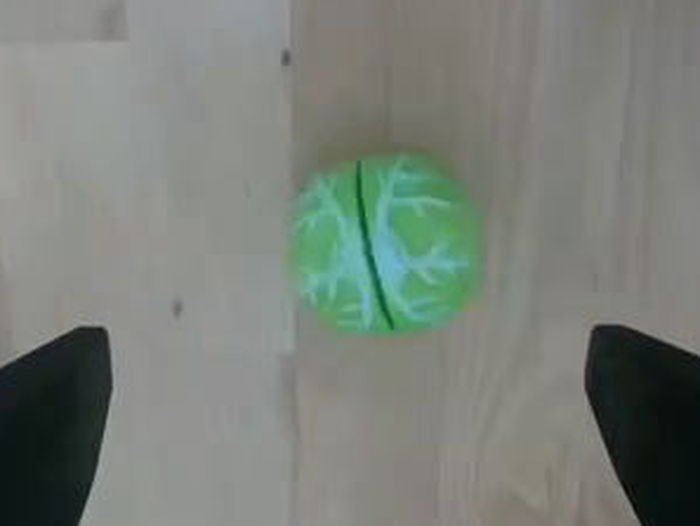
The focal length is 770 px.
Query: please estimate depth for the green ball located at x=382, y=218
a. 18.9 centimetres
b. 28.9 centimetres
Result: a
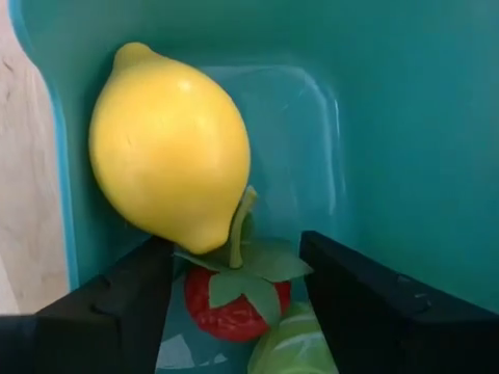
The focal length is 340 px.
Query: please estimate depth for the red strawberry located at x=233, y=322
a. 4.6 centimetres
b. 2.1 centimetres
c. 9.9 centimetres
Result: c
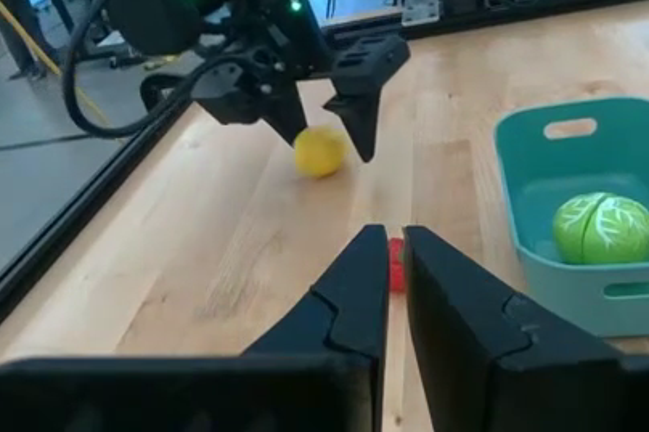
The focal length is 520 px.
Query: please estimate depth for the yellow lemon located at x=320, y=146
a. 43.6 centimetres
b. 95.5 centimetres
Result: a
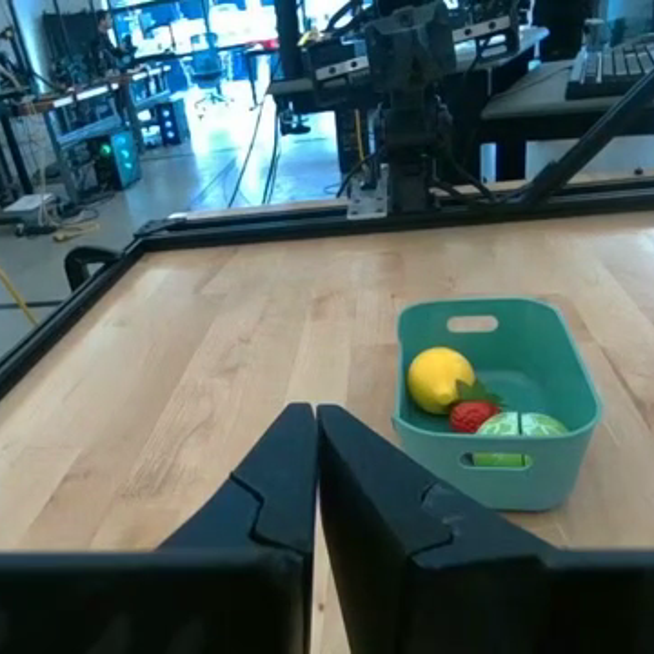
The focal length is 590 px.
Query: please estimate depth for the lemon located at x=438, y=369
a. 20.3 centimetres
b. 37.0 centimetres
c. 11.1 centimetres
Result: b
